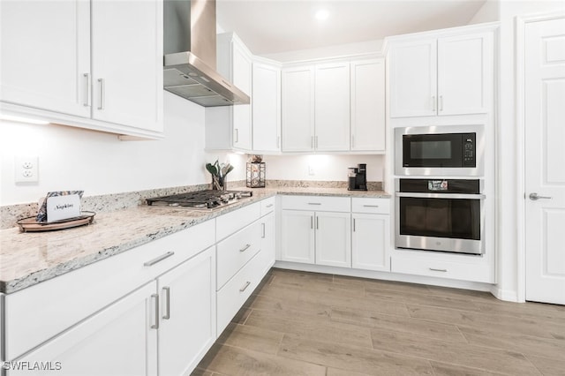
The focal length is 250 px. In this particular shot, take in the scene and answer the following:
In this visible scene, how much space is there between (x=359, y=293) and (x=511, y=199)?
1.61 m

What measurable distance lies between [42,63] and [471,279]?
3.34m

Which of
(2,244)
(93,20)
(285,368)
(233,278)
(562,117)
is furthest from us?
(562,117)

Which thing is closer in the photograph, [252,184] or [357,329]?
[357,329]

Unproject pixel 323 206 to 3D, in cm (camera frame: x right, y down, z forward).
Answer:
(45, 20, 281)

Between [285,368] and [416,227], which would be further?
[416,227]

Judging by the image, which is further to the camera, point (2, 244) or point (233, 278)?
point (233, 278)

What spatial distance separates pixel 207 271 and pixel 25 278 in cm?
89

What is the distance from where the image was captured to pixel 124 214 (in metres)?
1.46

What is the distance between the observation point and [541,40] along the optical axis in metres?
2.19

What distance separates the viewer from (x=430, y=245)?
251 cm

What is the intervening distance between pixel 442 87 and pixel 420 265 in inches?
68.7

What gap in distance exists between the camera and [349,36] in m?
3.12

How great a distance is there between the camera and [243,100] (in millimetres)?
2389

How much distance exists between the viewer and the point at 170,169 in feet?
7.06

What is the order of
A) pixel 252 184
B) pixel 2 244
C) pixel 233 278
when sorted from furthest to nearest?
1. pixel 252 184
2. pixel 233 278
3. pixel 2 244

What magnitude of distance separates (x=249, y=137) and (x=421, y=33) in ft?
6.55

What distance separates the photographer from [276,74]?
3145mm

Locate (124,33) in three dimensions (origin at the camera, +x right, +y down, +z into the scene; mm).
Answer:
(-795, -773, 1277)

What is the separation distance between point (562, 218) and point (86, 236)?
3.36 meters

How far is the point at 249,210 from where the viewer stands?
2125 millimetres

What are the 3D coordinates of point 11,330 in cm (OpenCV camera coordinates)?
(-64, 34, 60)

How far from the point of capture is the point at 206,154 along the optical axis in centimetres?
269
